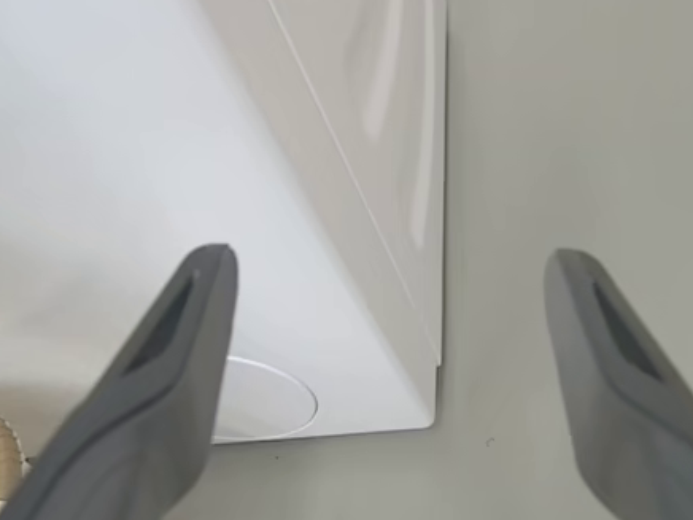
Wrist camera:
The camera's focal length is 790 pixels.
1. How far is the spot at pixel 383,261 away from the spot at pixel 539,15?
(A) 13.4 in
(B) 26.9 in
(A)
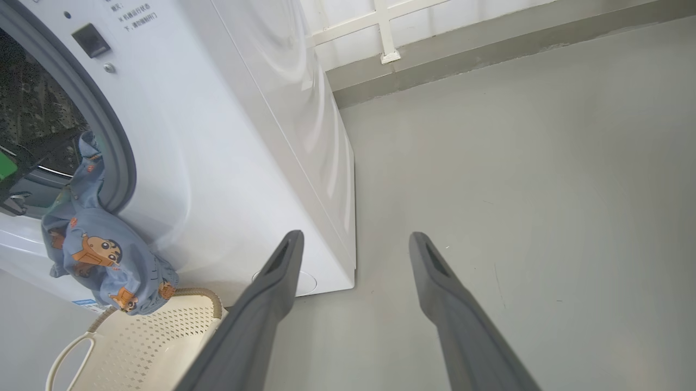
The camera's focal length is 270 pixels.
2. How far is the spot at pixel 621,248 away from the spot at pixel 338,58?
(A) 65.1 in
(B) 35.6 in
(B)
